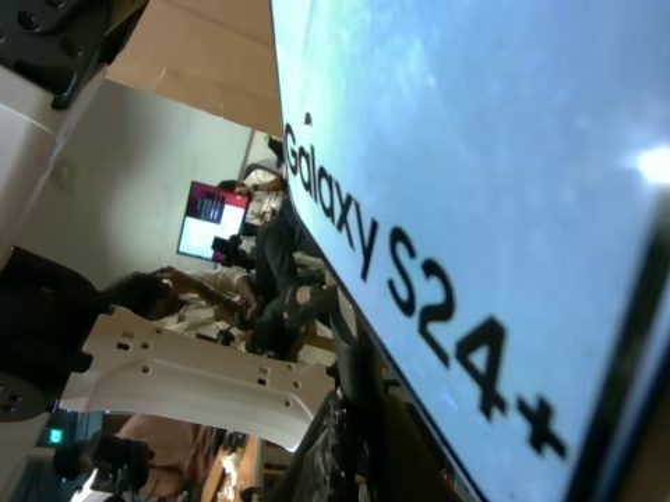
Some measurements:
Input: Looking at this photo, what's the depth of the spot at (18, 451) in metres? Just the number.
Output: 4.03
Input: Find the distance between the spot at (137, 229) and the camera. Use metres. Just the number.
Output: 3.51
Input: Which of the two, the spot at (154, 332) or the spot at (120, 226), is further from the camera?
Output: spot at (120, 226)
